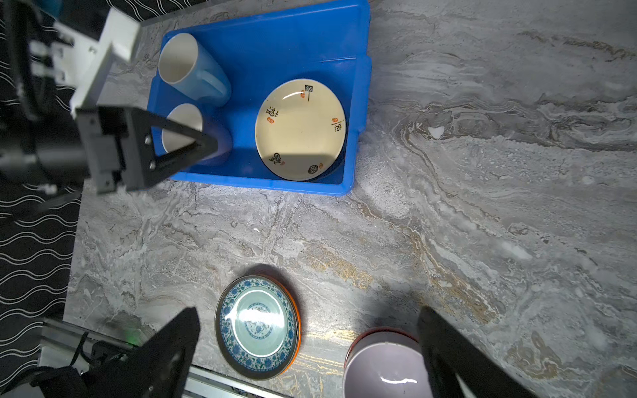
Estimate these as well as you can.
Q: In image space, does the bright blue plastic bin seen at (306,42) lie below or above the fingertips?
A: Above.
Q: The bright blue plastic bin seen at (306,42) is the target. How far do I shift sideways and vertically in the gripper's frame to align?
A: Right: 0.4 cm; up: 13.0 cm.
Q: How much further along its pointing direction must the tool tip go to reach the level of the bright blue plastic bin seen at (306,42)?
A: Approx. 37.0 cm.
